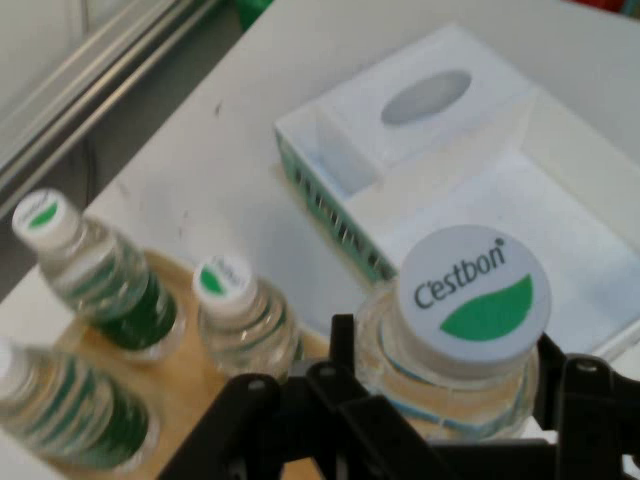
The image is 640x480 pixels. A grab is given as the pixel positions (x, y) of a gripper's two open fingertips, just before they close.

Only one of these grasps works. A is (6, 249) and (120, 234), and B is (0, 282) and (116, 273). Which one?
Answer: A

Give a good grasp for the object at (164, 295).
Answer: [[29, 275], [108, 213]]

